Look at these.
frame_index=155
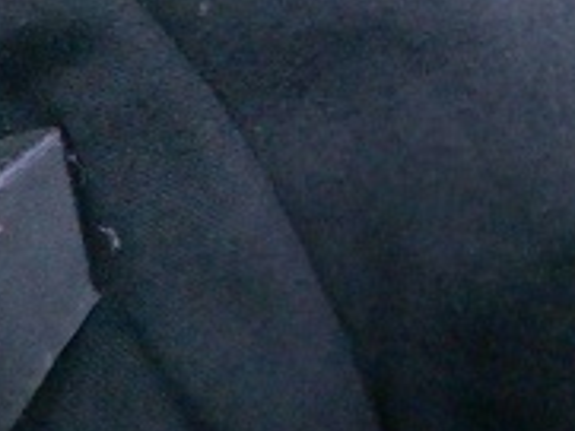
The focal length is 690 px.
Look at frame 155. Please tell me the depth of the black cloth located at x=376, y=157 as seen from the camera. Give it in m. 0.083
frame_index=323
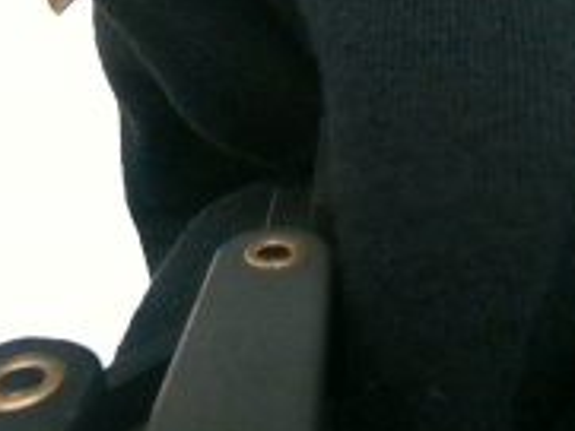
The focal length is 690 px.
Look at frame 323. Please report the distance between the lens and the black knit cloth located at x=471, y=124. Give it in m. 0.071
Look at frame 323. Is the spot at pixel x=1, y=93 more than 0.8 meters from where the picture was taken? no
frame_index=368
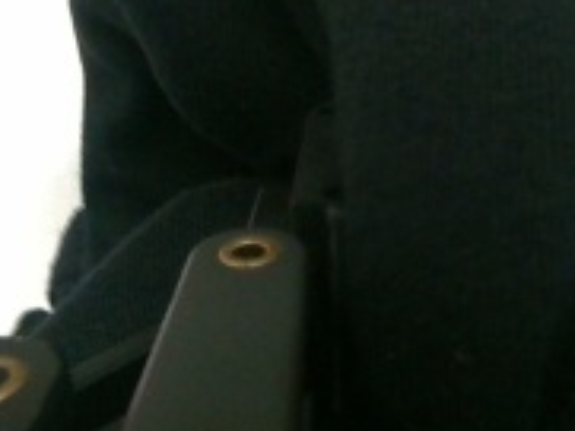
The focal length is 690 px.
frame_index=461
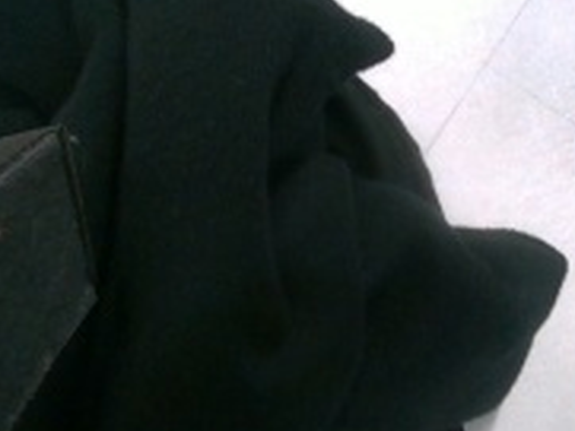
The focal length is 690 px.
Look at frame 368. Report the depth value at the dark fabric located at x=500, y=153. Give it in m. 0.070
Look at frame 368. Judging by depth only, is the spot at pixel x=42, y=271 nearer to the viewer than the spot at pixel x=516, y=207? no
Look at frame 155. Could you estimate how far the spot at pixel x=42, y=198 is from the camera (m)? 0.082
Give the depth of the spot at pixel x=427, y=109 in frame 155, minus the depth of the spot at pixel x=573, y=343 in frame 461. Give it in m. -0.140
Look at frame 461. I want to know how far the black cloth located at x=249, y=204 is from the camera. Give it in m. 0.114
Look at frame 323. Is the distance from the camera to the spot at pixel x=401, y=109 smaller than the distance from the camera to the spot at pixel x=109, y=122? yes
